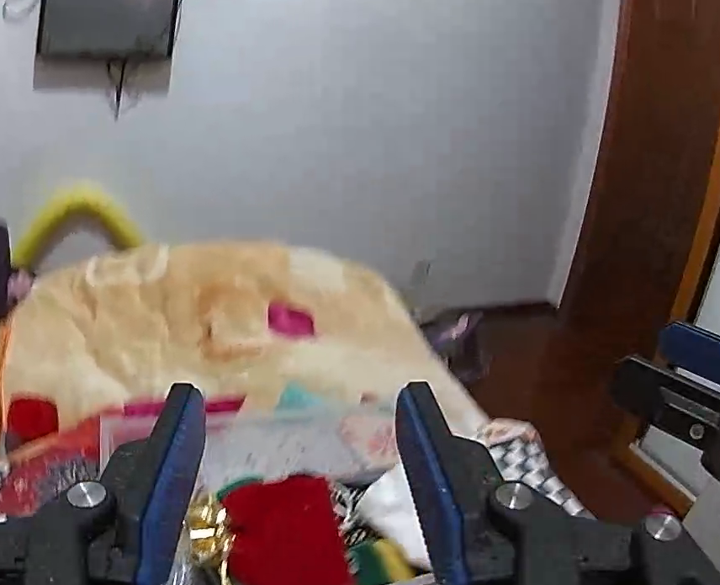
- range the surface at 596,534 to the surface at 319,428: 39.3 cm.
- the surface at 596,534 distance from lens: 7.6 cm.
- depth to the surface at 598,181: 222.2 cm.
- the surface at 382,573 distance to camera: 25.5 cm.
